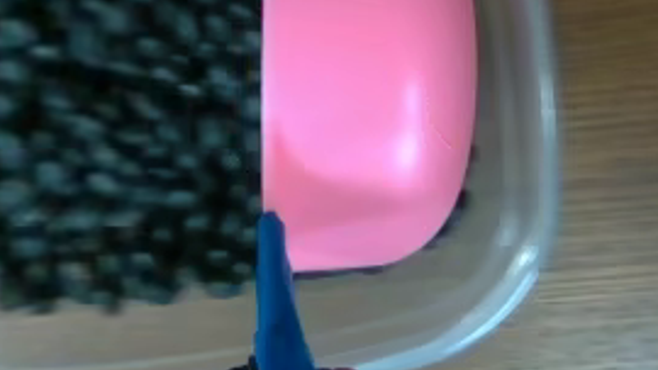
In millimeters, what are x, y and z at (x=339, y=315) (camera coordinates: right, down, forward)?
(3, 41, 260)

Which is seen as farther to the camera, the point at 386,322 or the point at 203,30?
the point at 386,322

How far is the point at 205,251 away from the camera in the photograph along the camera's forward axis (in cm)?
20.1

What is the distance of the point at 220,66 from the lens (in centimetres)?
19.0

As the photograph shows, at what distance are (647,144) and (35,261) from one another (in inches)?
7.39

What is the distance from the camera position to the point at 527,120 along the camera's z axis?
0.592 feet

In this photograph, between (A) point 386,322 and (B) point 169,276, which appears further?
(A) point 386,322

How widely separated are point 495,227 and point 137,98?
0.300ft

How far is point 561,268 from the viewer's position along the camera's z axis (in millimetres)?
265

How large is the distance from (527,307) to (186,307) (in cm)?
11.1

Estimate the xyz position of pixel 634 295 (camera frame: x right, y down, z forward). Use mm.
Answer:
(101, 36, 270)

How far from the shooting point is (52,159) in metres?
0.187

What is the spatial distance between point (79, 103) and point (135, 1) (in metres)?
0.028

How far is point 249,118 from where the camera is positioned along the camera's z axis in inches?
7.59

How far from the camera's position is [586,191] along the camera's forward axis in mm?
258

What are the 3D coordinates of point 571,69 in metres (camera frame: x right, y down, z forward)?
(0.075, -0.036, 0.247)

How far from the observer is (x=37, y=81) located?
183 mm

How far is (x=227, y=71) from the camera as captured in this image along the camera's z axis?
0.190m

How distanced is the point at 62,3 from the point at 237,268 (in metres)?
0.078

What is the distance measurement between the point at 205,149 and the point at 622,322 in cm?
16.0
